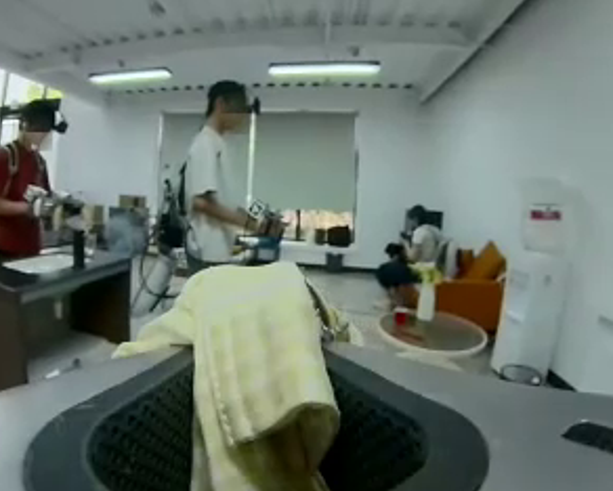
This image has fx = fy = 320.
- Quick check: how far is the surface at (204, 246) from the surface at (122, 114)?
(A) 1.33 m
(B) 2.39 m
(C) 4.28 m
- C
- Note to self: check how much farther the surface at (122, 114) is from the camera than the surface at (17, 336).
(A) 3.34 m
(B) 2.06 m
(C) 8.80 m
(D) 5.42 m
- A
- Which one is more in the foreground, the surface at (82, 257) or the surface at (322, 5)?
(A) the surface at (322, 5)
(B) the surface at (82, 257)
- B
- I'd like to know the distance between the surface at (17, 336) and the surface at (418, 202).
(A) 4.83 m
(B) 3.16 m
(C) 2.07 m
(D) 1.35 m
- A
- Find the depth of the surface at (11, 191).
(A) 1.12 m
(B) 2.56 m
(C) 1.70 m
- A
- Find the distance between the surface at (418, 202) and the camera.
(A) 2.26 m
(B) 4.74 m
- B
